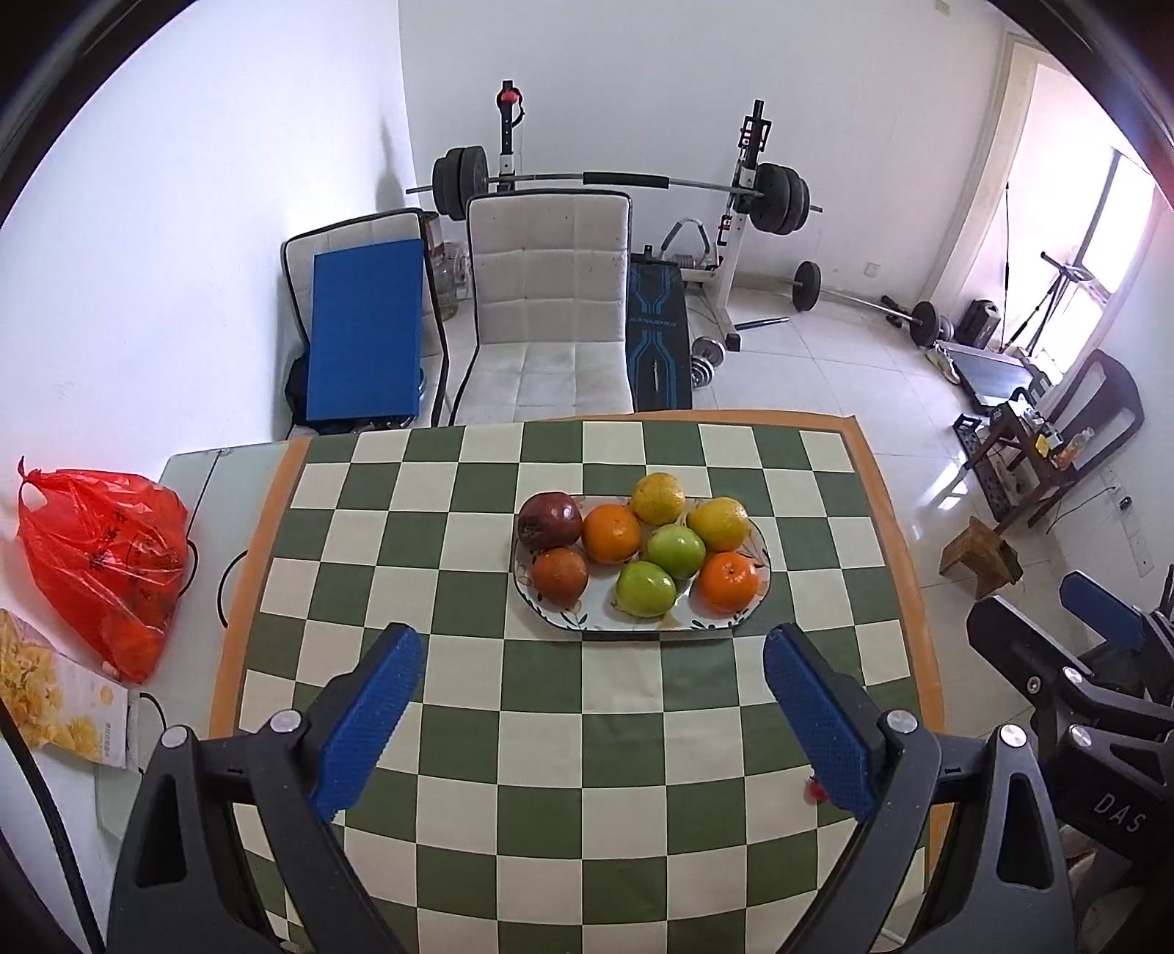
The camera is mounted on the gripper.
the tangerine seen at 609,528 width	6.0 centimeters
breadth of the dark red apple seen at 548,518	6.4 centimeters
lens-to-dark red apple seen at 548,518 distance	43.3 centimeters
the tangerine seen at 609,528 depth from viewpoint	45.3 centimeters
